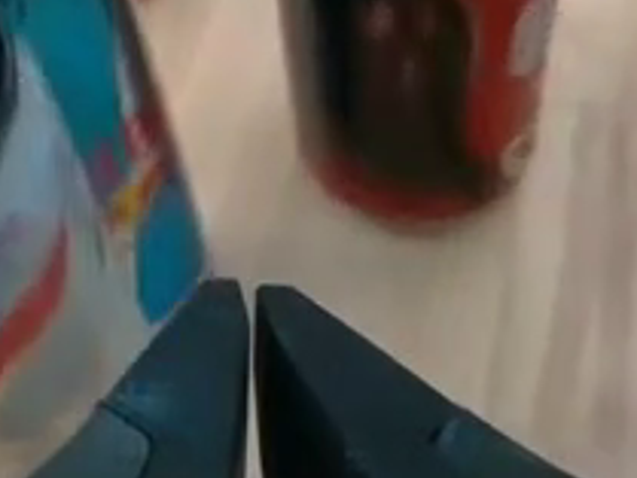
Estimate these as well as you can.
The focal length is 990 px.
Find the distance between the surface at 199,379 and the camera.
Approximately 80 mm.
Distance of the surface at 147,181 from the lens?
The surface at 147,181 sits about 207 mm away.
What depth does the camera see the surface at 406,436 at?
It's about 72 mm away.
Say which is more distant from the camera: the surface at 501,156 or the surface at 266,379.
The surface at 501,156 sits farther back.
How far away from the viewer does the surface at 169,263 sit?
The camera is 231 mm from the surface at 169,263.
